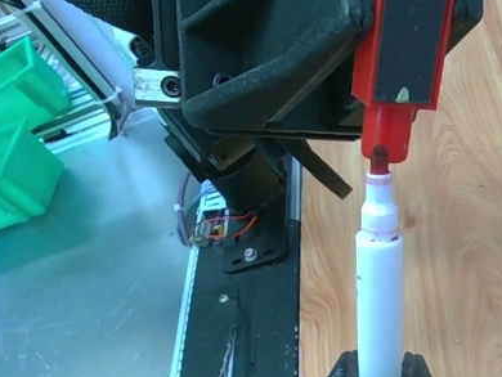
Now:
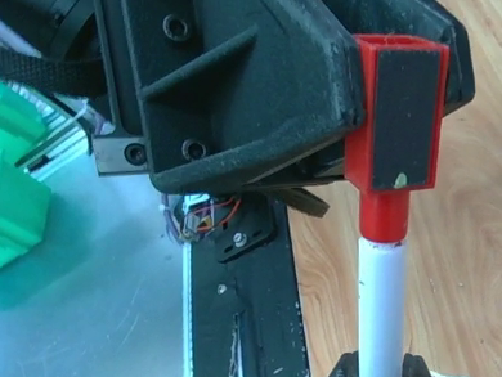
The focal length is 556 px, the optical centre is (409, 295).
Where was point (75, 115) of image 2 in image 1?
[102, 97]
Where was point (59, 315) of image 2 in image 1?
[50, 291]
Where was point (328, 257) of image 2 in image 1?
[334, 289]
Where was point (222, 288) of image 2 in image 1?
[223, 298]
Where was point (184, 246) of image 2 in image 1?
[192, 249]
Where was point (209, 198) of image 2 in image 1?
[225, 207]
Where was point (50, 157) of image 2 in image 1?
[69, 133]
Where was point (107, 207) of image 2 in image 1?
[118, 195]
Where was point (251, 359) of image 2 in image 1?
[241, 372]
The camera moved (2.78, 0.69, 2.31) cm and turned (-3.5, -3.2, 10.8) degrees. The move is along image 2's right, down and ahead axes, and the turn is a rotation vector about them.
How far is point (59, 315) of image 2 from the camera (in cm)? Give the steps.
Match in image 1: (50, 291)
Lens distortion: small
Without the rotation = (50, 291) rotated by (3.5, 3.2, -10.8) degrees = (95, 320)
Shift in x = 95 - 59 = 36 px
Pixels from centre = 95 - 409 = -314 px
Depth = (focal length × move right - pixels from centre × move ahead) / shift = (556 × 2.78 - (-314) × 2.31) / 36 = (1545.68 - (-725.34)) / 36 = 2271.02 / 36 = 63.1 cm
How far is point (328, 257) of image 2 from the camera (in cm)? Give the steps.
Match in image 1: (334, 289)
Lens distortion: small
Without the rotation = (334, 289) rotated by (3.5, 3.2, -10.8) degrees = (362, 267)
Shift in x = 362 - 328 = 34 px
Pixels from centre = 362 - 409 = -47 px
Depth = (focal length × move right - pixels from centre × move ahead) / shift = (556 × 2.78 - (-47) × 2.31) / 34 = (1545.68 - (-108.57)) / 34 = 1654.25 / 34 = 48.7 cm
